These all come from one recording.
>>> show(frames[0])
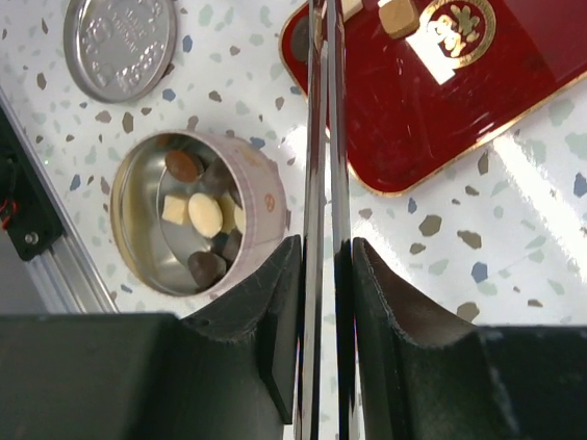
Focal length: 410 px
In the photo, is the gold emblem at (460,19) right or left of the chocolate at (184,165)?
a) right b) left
a) right
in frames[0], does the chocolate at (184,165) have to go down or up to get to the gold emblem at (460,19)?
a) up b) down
a) up
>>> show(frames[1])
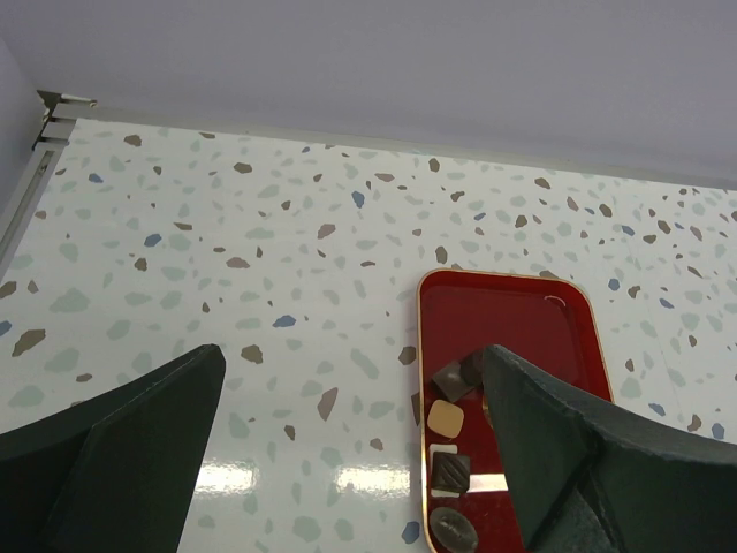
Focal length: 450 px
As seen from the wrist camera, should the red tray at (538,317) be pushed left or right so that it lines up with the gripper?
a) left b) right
a) left
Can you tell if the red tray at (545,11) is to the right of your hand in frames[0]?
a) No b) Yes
b) Yes
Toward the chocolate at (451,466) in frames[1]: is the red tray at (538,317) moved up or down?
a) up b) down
b) down
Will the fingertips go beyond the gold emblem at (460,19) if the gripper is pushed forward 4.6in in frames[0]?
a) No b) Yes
a) No
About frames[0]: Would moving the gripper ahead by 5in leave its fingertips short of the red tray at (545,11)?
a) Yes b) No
a) Yes
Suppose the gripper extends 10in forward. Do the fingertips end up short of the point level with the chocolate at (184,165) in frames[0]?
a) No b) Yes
a) No
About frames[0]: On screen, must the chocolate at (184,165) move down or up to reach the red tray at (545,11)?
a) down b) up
b) up
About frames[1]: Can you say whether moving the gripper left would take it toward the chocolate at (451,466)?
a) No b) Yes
a) No
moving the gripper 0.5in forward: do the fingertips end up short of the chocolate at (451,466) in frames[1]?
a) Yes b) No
a) Yes
